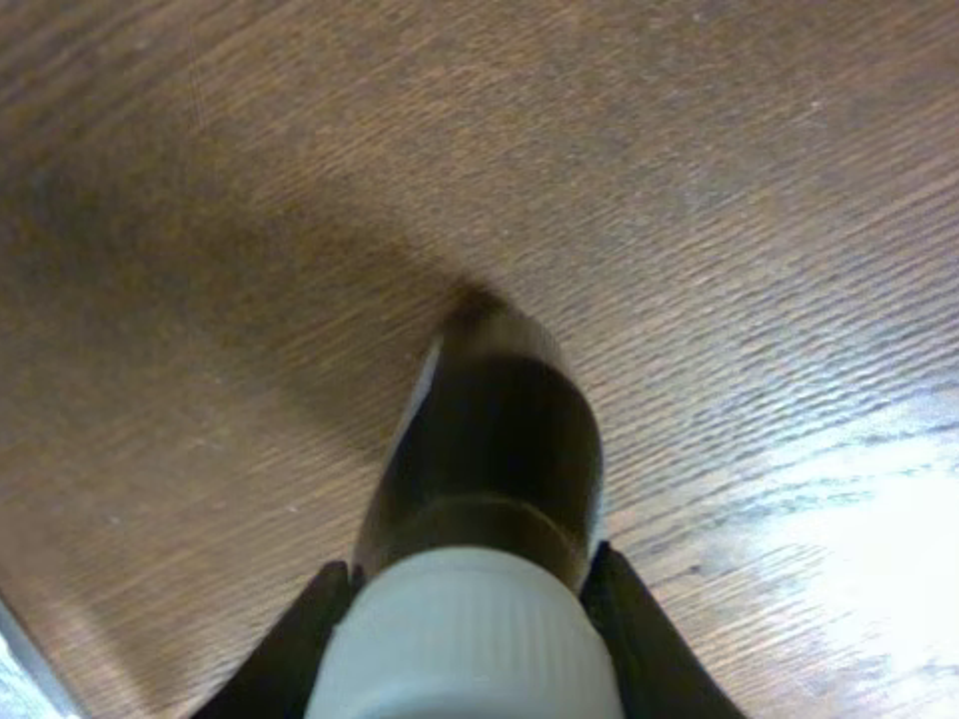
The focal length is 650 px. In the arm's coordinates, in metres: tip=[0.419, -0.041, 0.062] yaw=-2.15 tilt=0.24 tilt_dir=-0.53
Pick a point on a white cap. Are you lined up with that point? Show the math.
White cap: pixel (468, 642)
Spot straight below the gripper: (441, 443)
Error right in the image: about 0.004 m
Error up in the image: about 0.014 m, after correcting for the viewing angle (in raw pixels, the point is below the landing spot)
Image right, in the arm's axes = (cos(yaw), sin(yaw)) = (cos(-2.15), sin(-2.15)) = (-0.547, -0.837)
Image up, in the arm's axes = (-sin(yaw), cos(yaw)) = (0.837, -0.547)
Move = error right * image right + error up * image up = 0.004 * (-0.547, -0.837) + 0.014 * (0.837, -0.547) = (0.010, -0.011) m
Goal = tip + move = (0.419, -0.041) + (0.010, -0.011) = (0.429, -0.052) m
Length of the move = sqrt(0.010^2 + (-0.011)^2) = 0.015 m
Lined up (within 0.02 m)? 0.015 < 0.02, so yes
